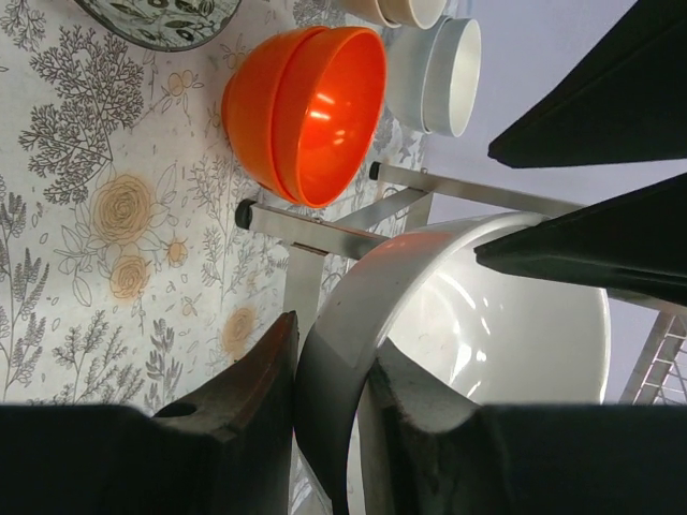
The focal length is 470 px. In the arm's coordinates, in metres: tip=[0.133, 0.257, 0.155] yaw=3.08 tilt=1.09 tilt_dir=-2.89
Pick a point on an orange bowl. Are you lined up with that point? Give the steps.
Orange bowl: pixel (249, 93)
Spot straight below the gripper: (35, 213)
Error right in the image ≈ 0.117 m
Error up in the image ≈ 0.031 m
Image right, in the arm's axes = (cos(yaw), sin(yaw)) = (cos(3.08), sin(3.08)) = (-0.998, 0.062)
Image up, in the arm's axes = (-sin(yaw), cos(yaw)) = (-0.062, -0.998)
Move = error right × image right + error up × image up = 0.117 × (-0.998, 0.062) + 0.031 × (-0.062, -0.998) = (-0.119, -0.024) m
Goal = tip + move = (0.133, 0.257) + (-0.119, -0.024) = (0.014, 0.233) m
Length of the move = √((-0.119)² + (-0.024)²) = 0.121 m
Lined up (within 0.02 m)? 0.121 ≥ 0.02, so no
